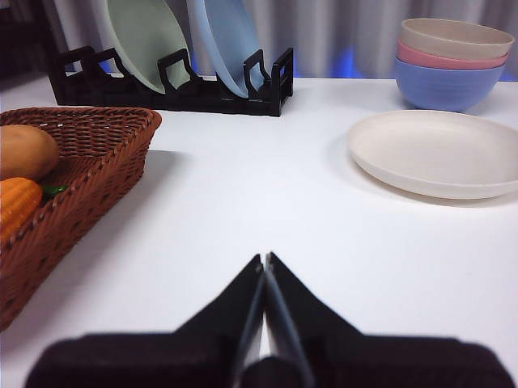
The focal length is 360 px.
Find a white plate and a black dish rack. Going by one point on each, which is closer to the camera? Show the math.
White plate: pixel (429, 153), depth ≈ 42.9 cm
Black dish rack: pixel (91, 86), depth ≈ 61.6 cm
Depths: 42.9 < 61.6
Answer: white plate
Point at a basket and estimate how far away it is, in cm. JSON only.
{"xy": [103, 141], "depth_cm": 41.4}
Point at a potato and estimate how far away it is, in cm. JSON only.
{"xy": [29, 155], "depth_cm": 33.9}
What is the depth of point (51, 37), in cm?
80.6
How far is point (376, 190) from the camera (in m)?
0.371
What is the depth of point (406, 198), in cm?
35.7
